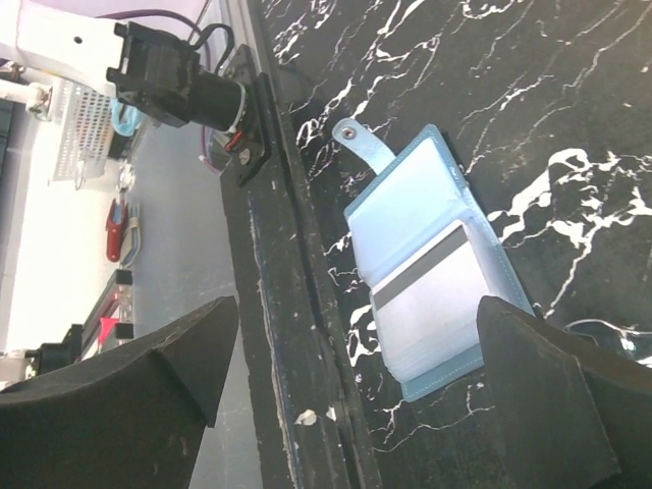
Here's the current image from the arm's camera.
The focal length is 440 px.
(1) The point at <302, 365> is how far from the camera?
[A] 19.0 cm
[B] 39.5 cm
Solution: B
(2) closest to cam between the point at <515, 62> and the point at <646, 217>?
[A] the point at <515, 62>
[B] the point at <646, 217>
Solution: B
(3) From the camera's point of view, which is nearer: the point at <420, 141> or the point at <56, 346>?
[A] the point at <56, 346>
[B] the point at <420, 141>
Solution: B
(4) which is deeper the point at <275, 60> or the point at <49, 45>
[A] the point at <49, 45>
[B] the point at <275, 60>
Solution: B
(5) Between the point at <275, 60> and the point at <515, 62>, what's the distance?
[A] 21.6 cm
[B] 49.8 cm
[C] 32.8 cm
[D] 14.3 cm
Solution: C
